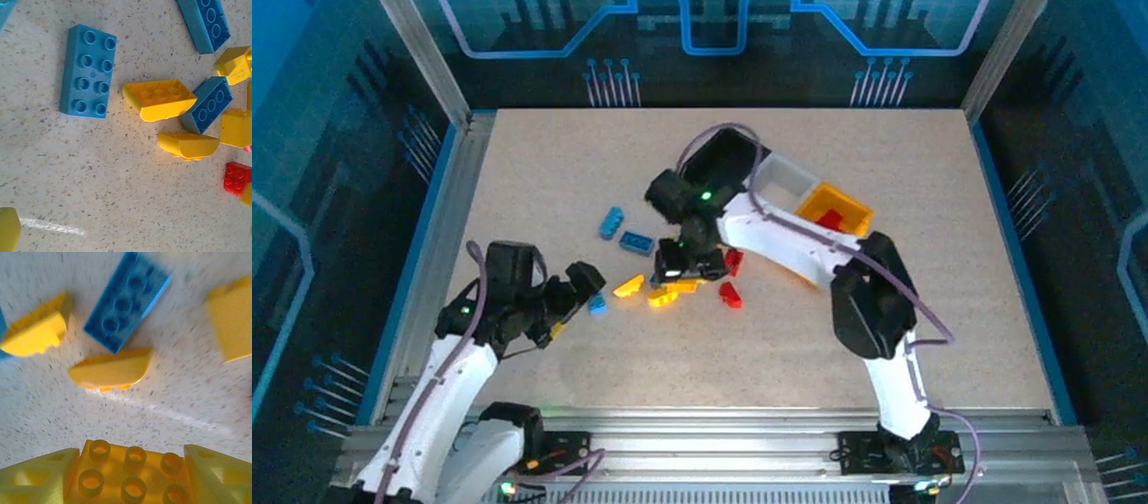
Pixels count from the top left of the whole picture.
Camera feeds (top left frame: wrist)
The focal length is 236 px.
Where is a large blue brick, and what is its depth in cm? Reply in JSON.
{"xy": [86, 70], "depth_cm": 16.9}
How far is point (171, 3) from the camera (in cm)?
22.1
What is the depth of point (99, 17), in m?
0.18
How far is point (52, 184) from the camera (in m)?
0.19
